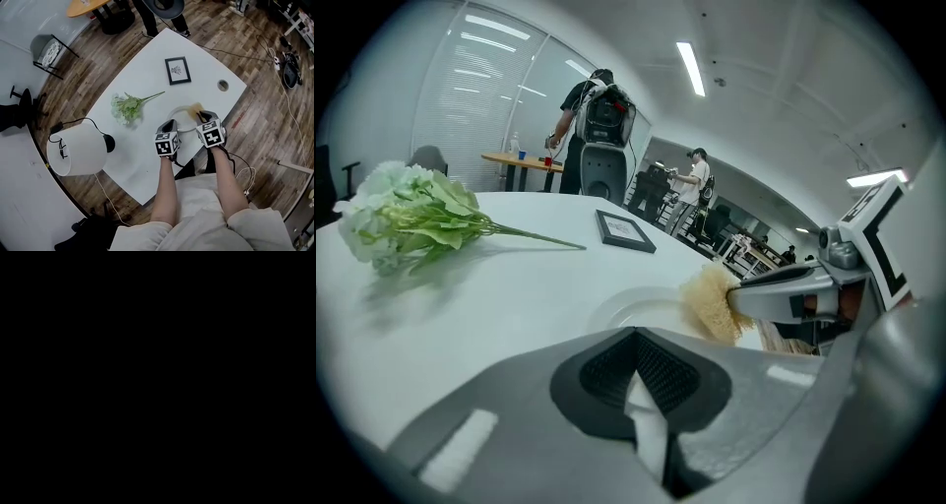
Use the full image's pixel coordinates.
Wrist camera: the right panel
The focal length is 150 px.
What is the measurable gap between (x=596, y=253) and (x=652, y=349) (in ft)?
0.536

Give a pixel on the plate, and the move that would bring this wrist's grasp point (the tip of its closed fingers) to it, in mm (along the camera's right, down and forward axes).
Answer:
[636, 311], offset (-4, 6, 36)

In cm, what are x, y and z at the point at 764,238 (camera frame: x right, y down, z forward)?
(316.7, -36.3, 289.3)

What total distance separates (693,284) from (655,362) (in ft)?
0.290

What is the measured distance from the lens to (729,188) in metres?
2.873

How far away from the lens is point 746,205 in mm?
2834

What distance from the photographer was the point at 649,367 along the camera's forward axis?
0.281 feet

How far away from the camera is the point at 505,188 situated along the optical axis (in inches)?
40.91

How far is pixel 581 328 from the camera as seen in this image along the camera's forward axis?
112 millimetres

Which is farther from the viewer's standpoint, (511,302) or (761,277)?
(761,277)

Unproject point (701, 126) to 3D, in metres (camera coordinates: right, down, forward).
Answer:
(1.448, -2.702, 2.413)

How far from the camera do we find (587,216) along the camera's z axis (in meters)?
0.329

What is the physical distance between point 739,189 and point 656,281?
3.789 metres

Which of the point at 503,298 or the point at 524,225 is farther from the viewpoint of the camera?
the point at 524,225

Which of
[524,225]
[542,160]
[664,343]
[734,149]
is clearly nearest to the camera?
[664,343]

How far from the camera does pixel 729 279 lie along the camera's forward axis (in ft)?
0.465

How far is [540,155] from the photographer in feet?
5.280

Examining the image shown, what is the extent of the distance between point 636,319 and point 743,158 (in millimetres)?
3706
